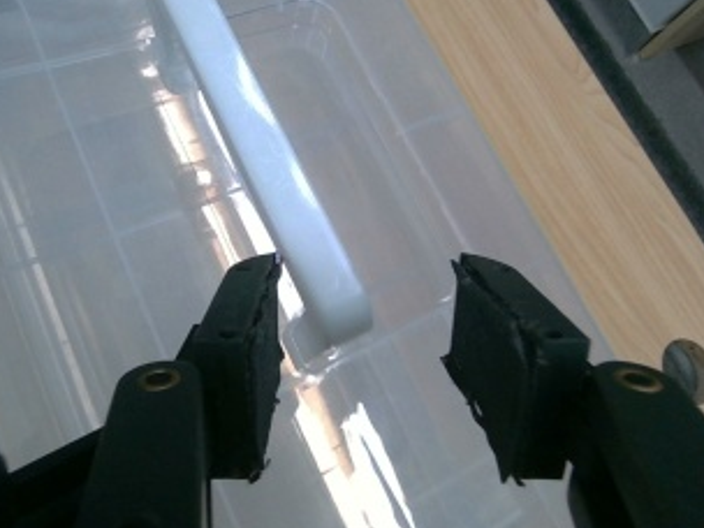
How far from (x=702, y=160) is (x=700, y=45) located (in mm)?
377

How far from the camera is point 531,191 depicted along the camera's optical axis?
409mm

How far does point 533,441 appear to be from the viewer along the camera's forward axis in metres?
0.078

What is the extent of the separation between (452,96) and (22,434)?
0.385 metres

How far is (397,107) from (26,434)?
0.336 metres

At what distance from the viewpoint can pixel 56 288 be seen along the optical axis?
295mm

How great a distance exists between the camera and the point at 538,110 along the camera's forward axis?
437 mm

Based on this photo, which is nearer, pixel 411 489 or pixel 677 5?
pixel 411 489

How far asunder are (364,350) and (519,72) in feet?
0.936

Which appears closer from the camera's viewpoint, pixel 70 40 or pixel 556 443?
pixel 556 443

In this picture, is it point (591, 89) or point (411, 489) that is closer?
point (411, 489)

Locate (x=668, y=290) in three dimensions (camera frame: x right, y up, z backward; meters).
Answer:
(0.252, -0.021, -0.414)

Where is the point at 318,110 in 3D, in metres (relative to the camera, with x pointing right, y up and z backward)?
(-0.026, 0.117, -0.382)

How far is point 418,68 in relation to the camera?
0.418 meters

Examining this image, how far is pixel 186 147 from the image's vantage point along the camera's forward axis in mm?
342

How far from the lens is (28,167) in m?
0.311

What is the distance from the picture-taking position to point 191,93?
35.6cm

